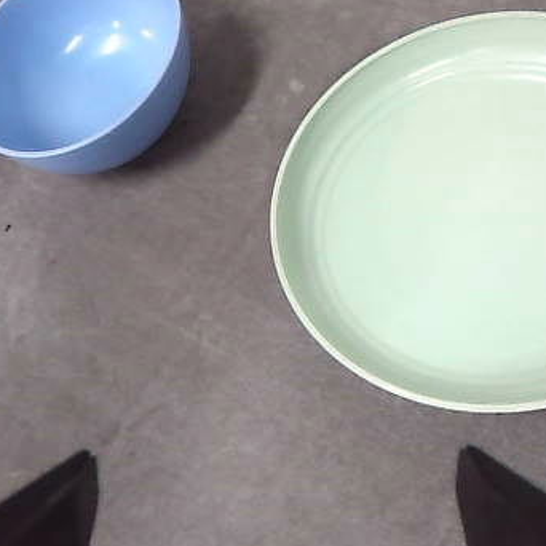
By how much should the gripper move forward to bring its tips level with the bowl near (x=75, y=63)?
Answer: About 36.1 cm, forward only.
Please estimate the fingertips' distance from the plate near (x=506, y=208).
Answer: Approximately 25.1 cm.
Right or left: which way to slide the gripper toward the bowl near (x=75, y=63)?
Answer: Easy: left.
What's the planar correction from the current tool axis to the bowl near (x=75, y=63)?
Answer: Move 12.3 cm left and 4.7 cm up.
